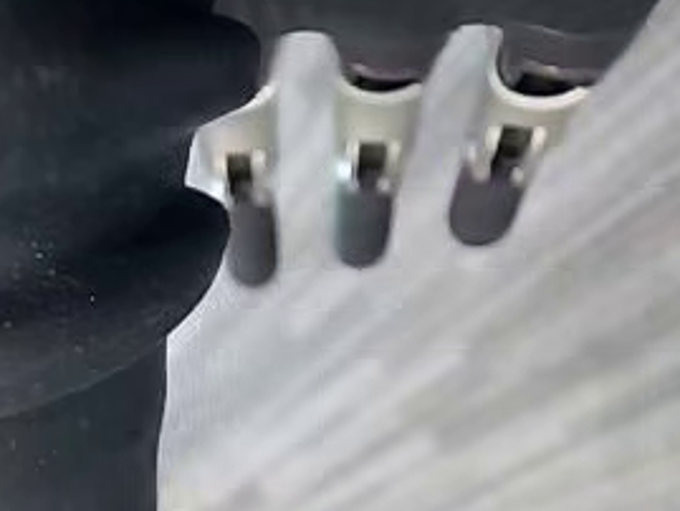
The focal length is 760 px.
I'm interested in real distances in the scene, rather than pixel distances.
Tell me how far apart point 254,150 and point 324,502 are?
0.800 meters

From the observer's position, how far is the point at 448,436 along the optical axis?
0.753 meters

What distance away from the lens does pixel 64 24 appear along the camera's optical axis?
52 millimetres

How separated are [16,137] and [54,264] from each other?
1.2 cm

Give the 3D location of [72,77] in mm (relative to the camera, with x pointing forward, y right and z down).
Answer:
(52, -18, -12)

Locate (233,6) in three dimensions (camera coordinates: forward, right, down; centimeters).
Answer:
(9.0, -1.2, -2.8)

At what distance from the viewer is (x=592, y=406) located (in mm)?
641

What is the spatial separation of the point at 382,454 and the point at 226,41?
0.786m

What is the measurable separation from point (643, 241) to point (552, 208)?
0.074 m

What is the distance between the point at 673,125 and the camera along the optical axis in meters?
0.551

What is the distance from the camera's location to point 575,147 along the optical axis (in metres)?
0.599

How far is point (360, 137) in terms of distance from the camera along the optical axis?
0.173 metres

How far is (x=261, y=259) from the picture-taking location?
18.1 cm

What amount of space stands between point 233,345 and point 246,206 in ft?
2.542

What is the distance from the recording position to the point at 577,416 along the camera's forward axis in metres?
0.653

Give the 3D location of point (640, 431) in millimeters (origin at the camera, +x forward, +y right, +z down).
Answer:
(619, 244, 144)

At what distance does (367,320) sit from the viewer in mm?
781
